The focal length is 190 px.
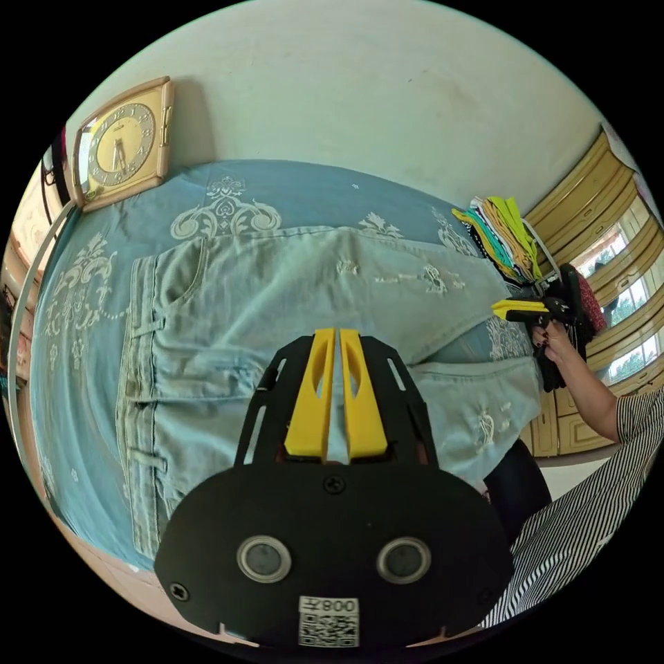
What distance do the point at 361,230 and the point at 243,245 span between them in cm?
44.4

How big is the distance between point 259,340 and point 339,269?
318mm

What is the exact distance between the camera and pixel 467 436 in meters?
0.491

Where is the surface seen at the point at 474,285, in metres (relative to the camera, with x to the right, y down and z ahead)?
(0.698, -0.263, 0.804)

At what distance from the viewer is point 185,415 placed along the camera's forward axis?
306 mm

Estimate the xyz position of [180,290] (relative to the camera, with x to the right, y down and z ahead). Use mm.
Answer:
(-374, -117, 380)

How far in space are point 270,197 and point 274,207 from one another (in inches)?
2.96

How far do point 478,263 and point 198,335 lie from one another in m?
1.367

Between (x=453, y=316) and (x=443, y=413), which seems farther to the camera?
(x=453, y=316)

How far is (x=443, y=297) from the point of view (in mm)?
685

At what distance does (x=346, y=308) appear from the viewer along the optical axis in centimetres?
52.8

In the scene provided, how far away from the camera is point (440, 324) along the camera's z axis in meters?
0.621

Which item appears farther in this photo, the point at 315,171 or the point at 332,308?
the point at 315,171

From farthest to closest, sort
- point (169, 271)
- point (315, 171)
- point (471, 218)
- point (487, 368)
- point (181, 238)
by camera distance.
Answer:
1. point (471, 218)
2. point (315, 171)
3. point (487, 368)
4. point (181, 238)
5. point (169, 271)

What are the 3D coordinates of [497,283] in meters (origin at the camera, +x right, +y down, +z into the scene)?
(1.024, -0.339, 0.936)

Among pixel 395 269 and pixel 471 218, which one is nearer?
pixel 395 269

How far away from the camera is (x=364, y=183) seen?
0.859 metres

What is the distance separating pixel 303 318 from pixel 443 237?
3.165ft

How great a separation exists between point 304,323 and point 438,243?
0.857m

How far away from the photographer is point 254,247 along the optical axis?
50.6cm

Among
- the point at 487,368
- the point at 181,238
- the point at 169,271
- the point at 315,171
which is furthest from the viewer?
the point at 315,171

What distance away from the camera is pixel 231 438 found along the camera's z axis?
1.050ft

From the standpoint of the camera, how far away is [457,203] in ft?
3.994
